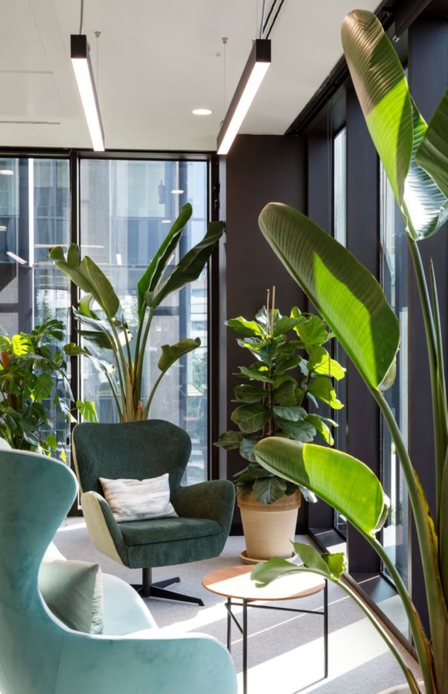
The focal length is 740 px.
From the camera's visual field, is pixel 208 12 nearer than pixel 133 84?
Yes

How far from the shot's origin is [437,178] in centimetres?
122

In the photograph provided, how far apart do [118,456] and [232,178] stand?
8.29 feet

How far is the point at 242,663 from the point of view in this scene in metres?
3.28

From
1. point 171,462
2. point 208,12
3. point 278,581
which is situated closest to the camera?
point 278,581

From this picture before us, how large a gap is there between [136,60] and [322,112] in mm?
1418

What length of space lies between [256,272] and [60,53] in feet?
7.93

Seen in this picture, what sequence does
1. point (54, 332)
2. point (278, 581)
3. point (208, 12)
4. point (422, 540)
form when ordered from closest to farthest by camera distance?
1. point (422, 540)
2. point (278, 581)
3. point (208, 12)
4. point (54, 332)

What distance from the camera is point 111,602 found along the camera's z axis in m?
2.47

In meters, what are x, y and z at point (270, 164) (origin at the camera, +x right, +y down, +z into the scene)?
(0.36, -1.43, 5.80)

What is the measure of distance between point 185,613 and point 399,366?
1741 millimetres

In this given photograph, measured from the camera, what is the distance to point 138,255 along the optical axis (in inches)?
249

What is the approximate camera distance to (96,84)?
467 centimetres

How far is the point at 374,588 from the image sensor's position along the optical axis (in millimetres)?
4160

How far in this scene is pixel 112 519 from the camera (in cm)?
372

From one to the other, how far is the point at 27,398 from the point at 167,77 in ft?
8.77

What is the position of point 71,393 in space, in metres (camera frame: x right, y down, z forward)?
(-1.22, 0.37, 5.95)

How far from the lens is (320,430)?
4766mm

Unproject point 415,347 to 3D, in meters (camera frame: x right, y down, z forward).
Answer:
(0.82, 0.00, 3.20)

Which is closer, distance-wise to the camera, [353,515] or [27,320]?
[353,515]

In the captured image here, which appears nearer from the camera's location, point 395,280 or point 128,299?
point 395,280

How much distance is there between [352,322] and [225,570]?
2.09 m

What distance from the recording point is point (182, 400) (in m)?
6.32
